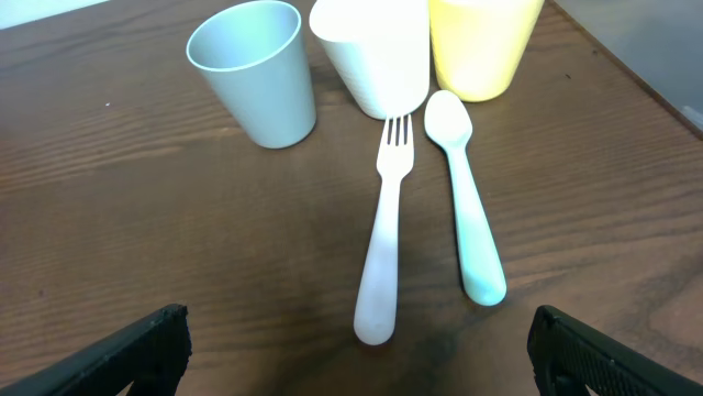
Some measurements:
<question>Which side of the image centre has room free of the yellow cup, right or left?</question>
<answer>left</answer>
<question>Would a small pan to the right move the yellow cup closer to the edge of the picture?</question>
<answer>no</answer>
